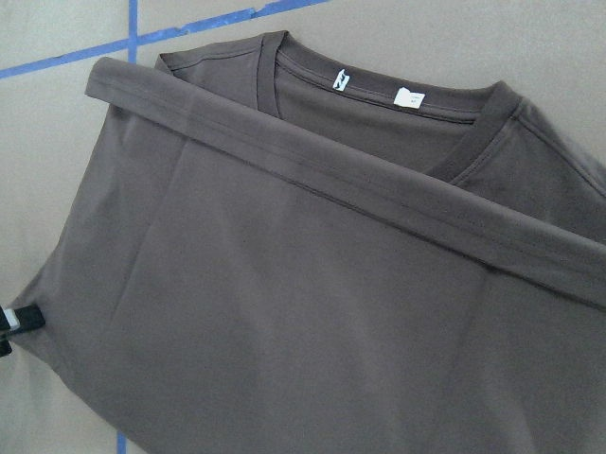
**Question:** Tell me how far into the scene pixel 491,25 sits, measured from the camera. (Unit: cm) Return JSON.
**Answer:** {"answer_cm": 30.0}

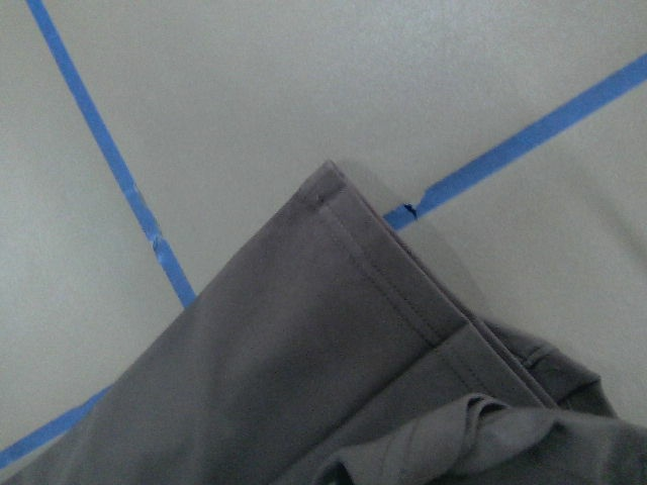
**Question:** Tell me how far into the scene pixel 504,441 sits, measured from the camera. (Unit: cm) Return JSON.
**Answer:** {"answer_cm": 17.8}

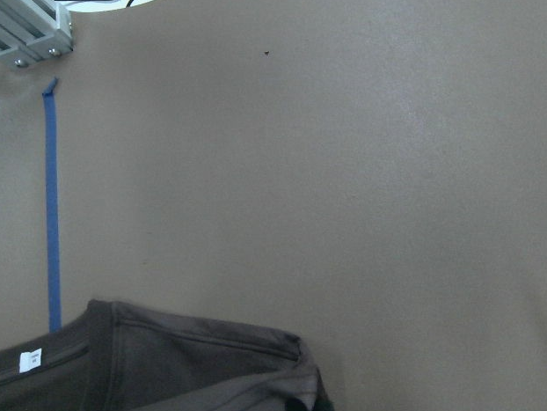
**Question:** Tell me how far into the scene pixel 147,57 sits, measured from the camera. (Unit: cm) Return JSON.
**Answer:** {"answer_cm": 32.7}

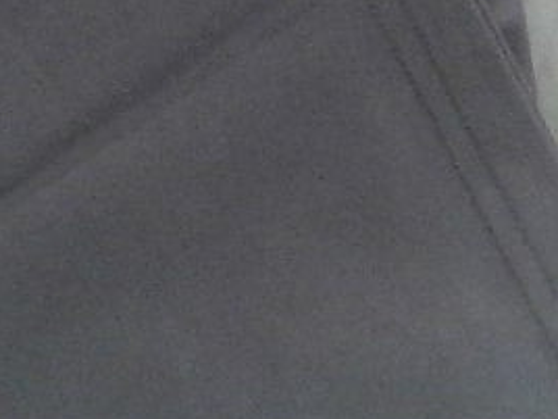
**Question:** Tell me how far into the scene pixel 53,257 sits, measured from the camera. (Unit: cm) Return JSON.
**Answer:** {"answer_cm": 23.1}

